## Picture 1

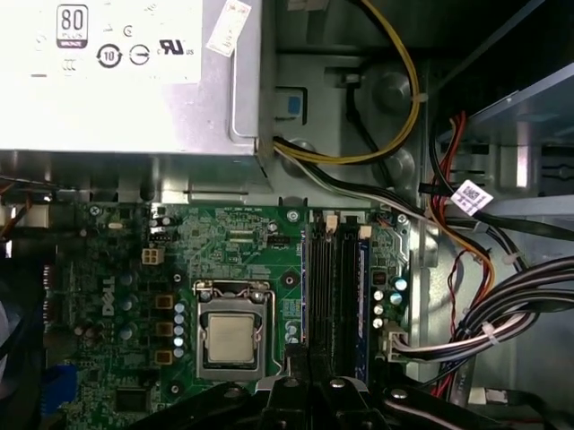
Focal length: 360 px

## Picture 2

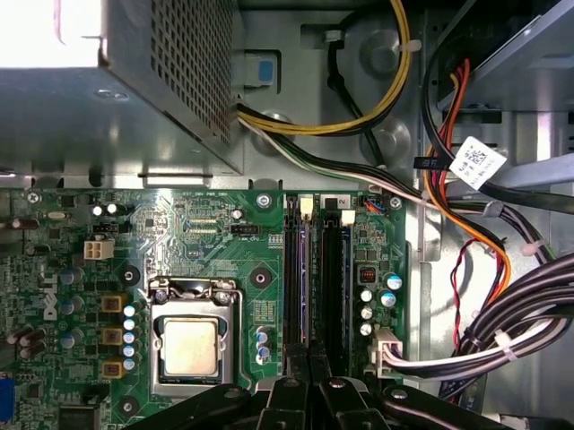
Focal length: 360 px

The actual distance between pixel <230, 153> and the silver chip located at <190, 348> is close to 11 centimeters.
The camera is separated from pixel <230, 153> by 17 centimeters.
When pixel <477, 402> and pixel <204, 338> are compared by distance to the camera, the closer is pixel <477, 402>.
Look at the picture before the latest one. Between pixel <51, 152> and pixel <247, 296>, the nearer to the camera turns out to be pixel <51, 152>.
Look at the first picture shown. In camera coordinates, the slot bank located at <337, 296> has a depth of 23 centimeters.
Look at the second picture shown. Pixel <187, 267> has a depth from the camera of 20 centimeters.
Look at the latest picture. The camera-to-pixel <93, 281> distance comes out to 20 centimeters.
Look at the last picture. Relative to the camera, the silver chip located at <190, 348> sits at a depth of 19 centimeters.
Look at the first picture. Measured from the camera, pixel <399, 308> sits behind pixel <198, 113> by 14 centimeters.
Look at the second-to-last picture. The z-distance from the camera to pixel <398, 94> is 25 centimeters.
